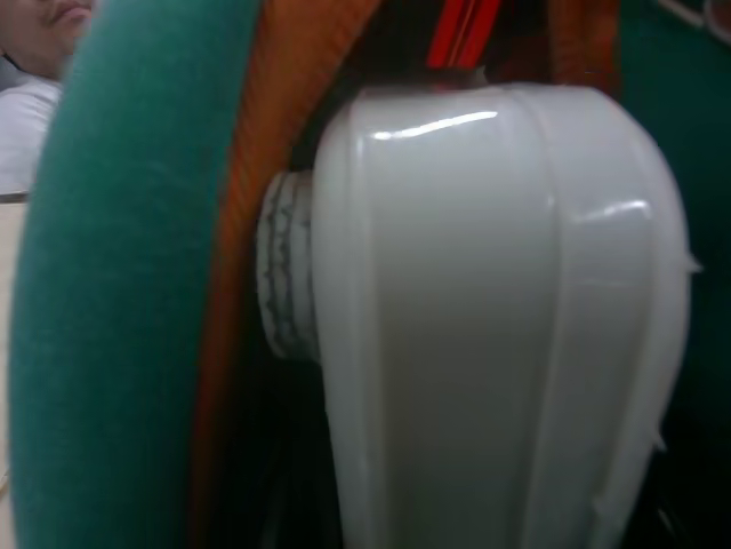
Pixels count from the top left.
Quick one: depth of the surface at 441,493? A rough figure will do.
About 6 cm.
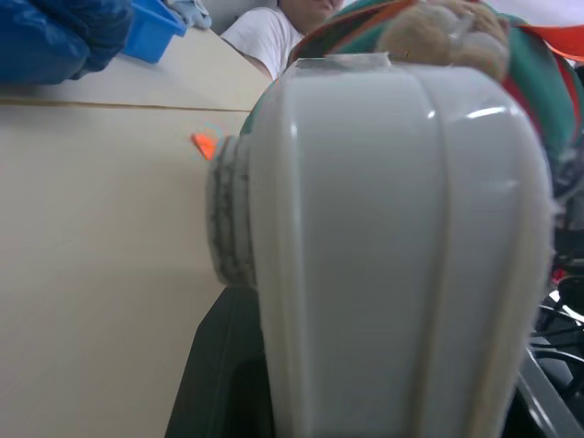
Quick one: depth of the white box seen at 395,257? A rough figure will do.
About 5 cm.
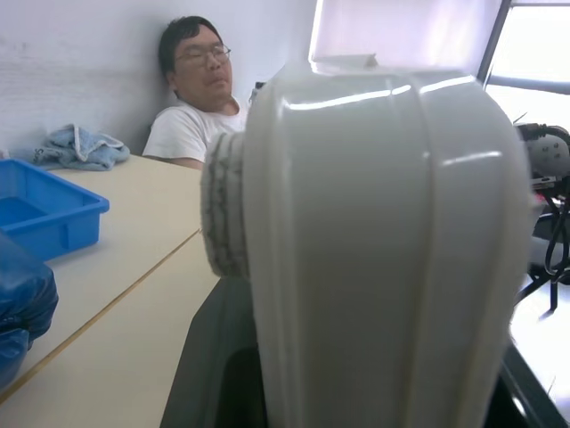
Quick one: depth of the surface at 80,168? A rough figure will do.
About 72 cm.
